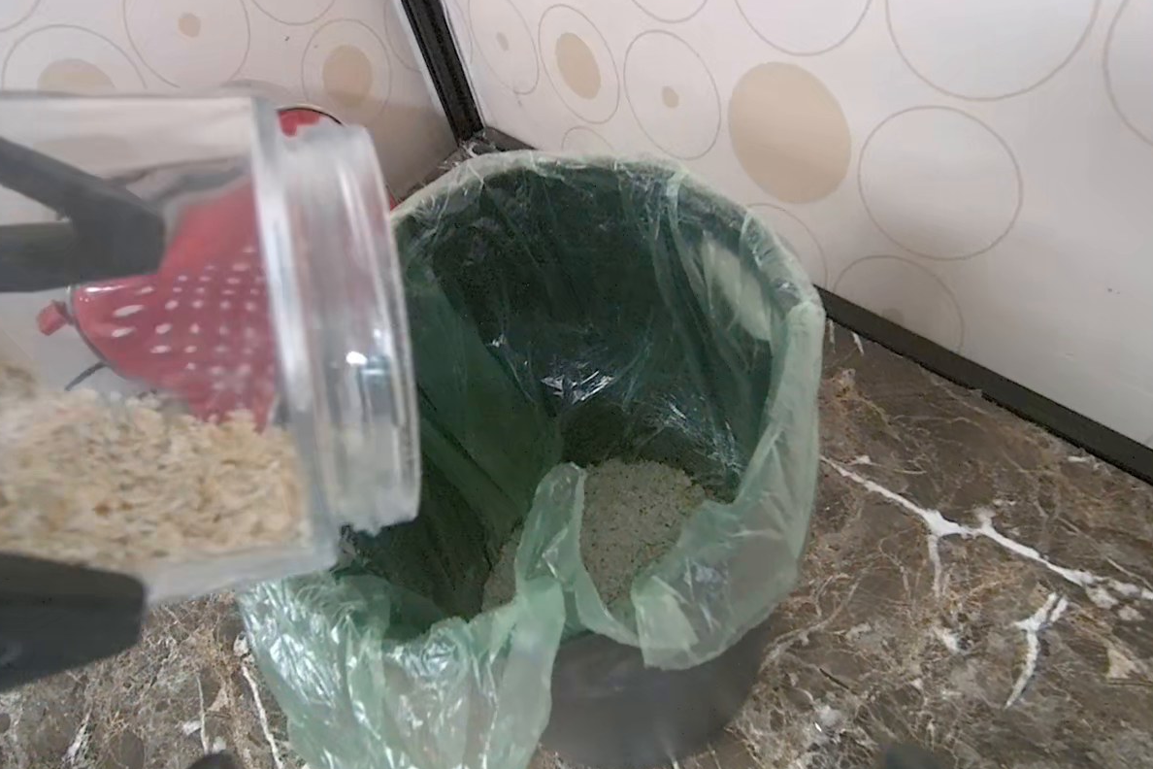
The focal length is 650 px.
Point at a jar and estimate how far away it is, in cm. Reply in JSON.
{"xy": [8, 323], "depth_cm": 8.5}
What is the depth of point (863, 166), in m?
0.456
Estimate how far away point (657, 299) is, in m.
0.304
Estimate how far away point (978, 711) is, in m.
0.349
